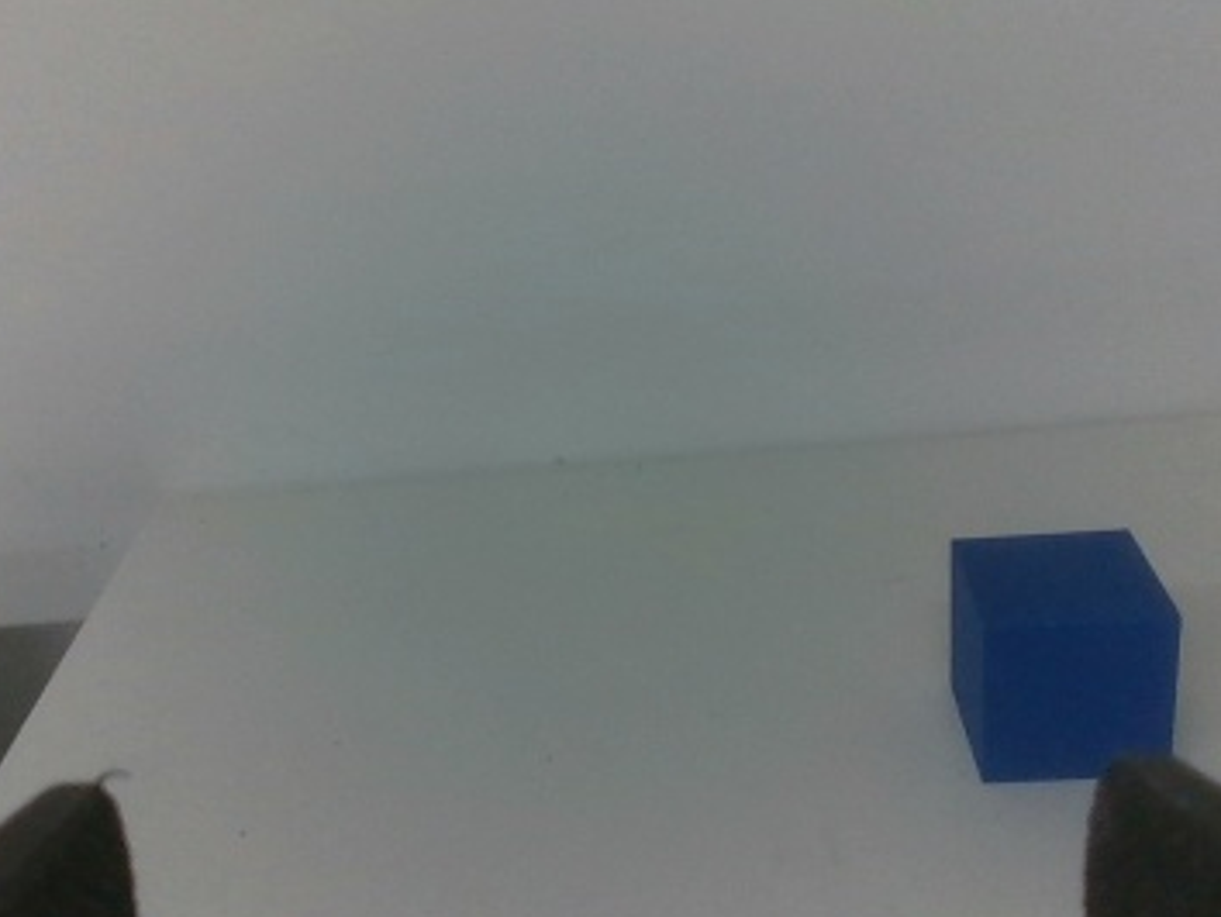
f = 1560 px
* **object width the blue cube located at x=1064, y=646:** 5.5 cm
